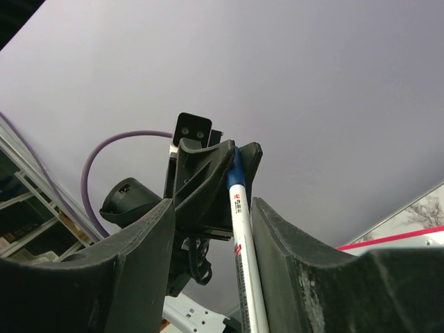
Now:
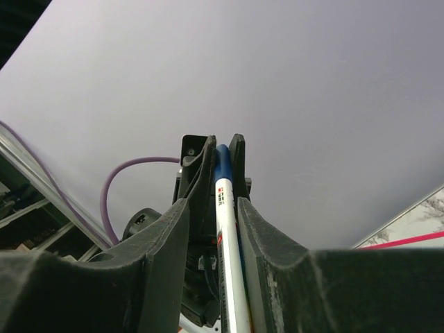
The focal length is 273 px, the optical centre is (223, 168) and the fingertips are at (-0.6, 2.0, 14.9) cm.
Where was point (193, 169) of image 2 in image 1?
[193, 157]
